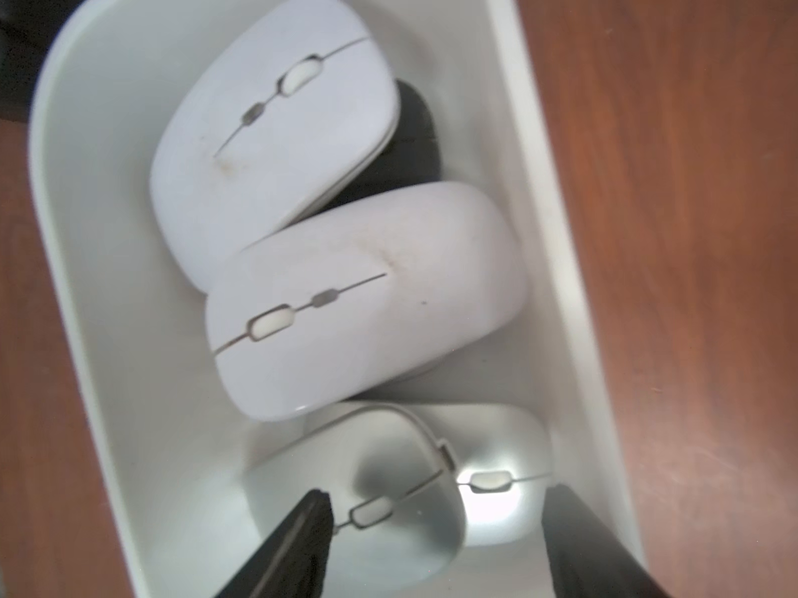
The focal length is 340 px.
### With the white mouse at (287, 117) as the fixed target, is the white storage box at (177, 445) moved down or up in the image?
up

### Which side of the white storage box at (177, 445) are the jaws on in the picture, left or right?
right

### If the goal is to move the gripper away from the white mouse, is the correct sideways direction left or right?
right

